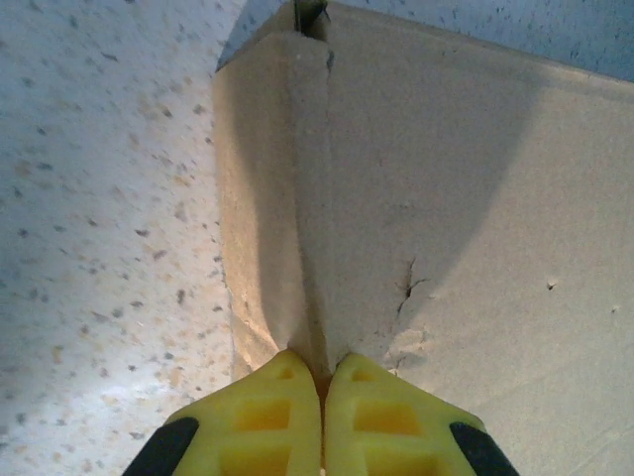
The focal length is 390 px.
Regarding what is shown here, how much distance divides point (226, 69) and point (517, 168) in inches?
3.46

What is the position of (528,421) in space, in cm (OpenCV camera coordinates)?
(8.5, 7.4, 15.3)

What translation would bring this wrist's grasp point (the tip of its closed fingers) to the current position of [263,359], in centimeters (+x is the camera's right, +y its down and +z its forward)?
(-1.6, -0.1, 1.2)

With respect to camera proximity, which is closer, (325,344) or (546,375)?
(325,344)

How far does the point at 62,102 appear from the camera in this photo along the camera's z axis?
3.50 inches

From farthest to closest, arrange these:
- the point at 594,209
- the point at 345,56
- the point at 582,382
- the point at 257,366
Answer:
the point at 582,382
the point at 594,209
the point at 257,366
the point at 345,56

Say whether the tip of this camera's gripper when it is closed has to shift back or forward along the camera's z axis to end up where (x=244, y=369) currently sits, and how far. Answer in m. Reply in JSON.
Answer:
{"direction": "forward", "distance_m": 0.026}

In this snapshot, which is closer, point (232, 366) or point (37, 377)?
point (37, 377)

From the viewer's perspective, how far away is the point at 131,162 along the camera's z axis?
10.0 cm

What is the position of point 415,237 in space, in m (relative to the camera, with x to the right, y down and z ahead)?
(0.025, 0.000, 0.099)

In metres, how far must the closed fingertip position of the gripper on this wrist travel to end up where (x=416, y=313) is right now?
0.031

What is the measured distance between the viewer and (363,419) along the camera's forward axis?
0.070 metres

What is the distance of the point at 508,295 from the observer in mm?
125

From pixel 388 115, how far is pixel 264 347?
66 millimetres

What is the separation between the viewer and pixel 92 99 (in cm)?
9.2

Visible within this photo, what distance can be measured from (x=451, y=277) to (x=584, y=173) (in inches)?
2.82

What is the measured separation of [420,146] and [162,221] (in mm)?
72

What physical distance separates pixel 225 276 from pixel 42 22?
0.252 feet

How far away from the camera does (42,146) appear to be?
0.288 ft

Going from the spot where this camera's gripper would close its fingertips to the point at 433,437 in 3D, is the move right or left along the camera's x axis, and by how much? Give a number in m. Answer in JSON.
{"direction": "right", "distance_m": 0.016}

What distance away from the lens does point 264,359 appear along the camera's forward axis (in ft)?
0.341

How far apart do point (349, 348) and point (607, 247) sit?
12.9 cm

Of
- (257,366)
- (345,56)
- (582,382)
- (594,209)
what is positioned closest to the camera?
(345,56)

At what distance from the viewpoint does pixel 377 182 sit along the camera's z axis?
0.090 meters

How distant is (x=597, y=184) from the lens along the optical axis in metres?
0.142

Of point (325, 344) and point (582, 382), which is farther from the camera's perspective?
point (582, 382)

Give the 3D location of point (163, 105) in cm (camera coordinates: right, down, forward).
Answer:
(-4.1, -3.5, 10.3)
